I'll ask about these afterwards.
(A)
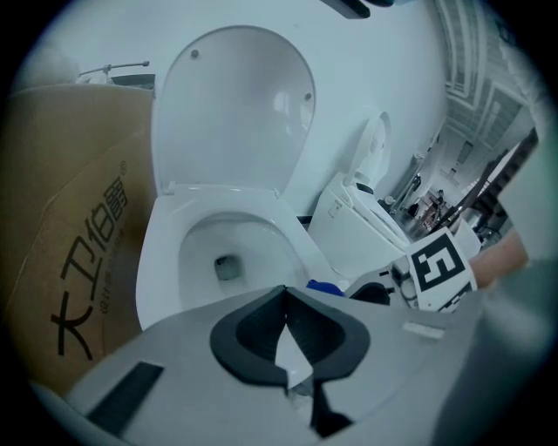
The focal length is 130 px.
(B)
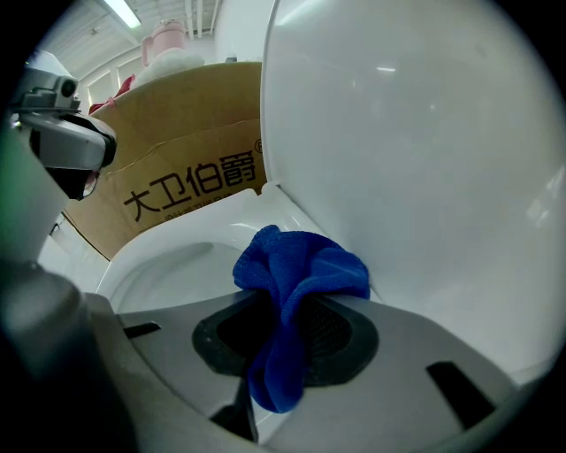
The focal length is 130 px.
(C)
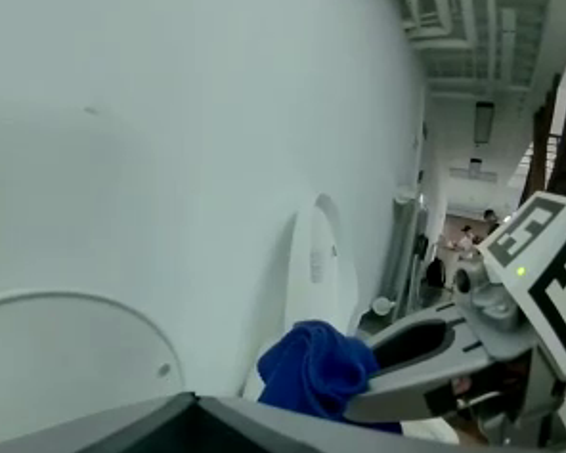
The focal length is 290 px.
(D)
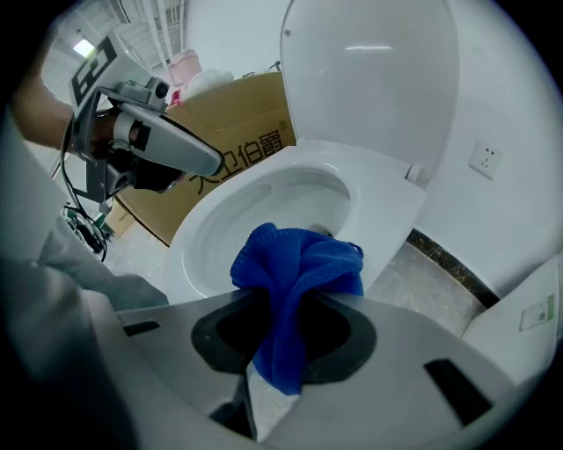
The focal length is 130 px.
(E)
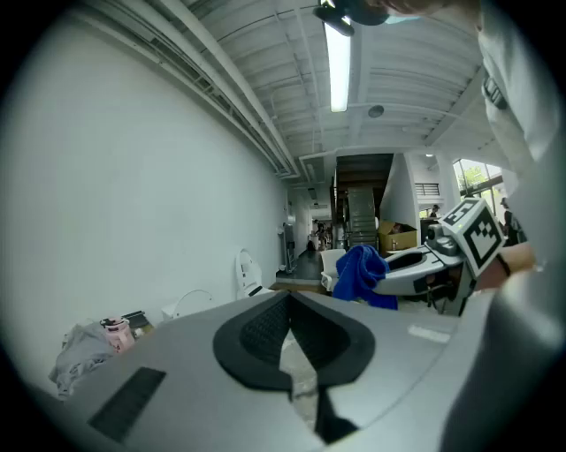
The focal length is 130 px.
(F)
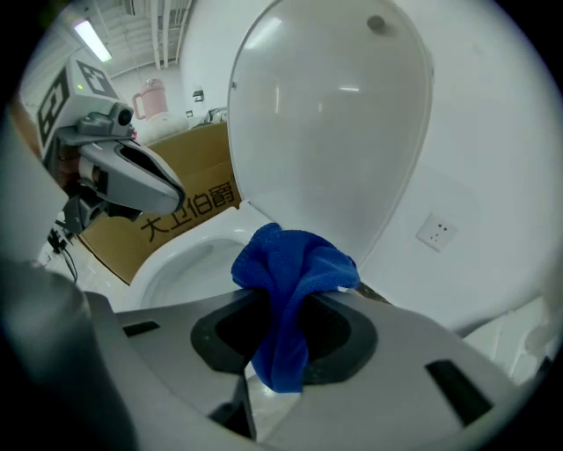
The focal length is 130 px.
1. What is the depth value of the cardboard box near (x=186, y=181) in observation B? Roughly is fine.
26 cm
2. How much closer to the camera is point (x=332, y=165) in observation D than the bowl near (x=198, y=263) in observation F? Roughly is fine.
11 cm
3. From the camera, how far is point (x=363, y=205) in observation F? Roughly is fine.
12 cm
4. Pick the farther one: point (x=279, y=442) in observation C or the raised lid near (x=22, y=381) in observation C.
the raised lid near (x=22, y=381) in observation C
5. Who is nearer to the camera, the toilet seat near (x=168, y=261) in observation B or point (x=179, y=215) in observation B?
the toilet seat near (x=168, y=261) in observation B
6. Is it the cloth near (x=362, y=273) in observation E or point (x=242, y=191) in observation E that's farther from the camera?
point (x=242, y=191) in observation E
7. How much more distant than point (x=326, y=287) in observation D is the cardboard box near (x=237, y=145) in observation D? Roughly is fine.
29 cm
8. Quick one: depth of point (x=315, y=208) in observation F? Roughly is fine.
18 cm
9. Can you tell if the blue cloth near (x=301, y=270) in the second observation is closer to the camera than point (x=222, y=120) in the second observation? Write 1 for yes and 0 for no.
1
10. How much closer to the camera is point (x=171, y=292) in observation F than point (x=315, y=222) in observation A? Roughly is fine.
68 cm
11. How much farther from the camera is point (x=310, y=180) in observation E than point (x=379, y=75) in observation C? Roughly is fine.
215 cm
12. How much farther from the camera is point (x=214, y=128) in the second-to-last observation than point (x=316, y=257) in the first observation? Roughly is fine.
93 cm
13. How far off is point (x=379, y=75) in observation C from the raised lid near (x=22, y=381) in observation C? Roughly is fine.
191 cm
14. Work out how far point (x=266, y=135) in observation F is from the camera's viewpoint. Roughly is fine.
19 cm
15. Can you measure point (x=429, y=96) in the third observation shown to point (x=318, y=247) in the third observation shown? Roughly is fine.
288 cm
